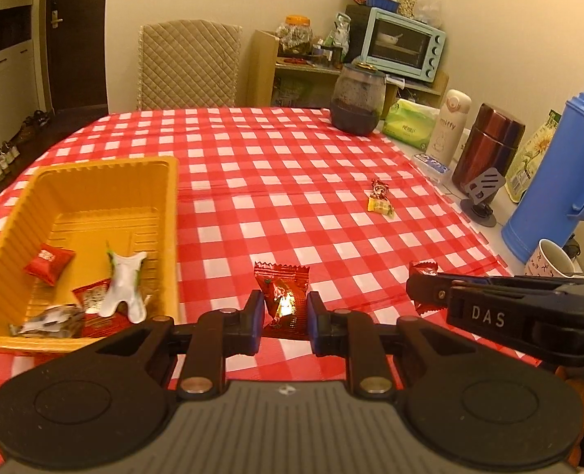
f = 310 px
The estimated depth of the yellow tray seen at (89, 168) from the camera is 333 mm.
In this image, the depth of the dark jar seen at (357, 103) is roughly 645 mm.
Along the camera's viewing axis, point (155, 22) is 1045 mm out.
